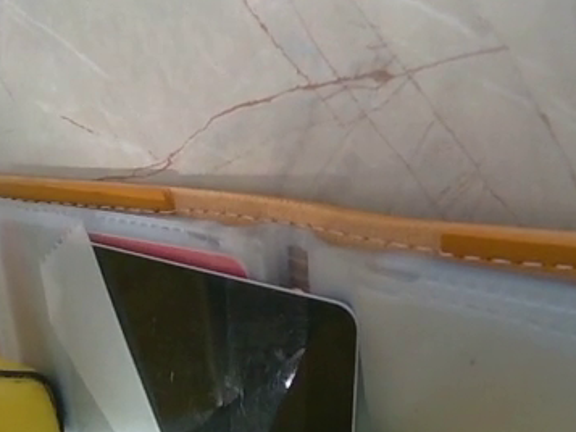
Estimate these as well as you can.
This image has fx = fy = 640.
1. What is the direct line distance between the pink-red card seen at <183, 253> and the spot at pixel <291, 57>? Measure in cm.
3.1 cm
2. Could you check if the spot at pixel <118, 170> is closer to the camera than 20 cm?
yes
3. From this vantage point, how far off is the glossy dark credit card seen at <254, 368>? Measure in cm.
8.8 cm
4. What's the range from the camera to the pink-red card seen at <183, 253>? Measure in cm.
9.1 cm
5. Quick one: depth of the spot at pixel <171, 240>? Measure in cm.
9.3 cm
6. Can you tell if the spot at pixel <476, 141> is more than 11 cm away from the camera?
no
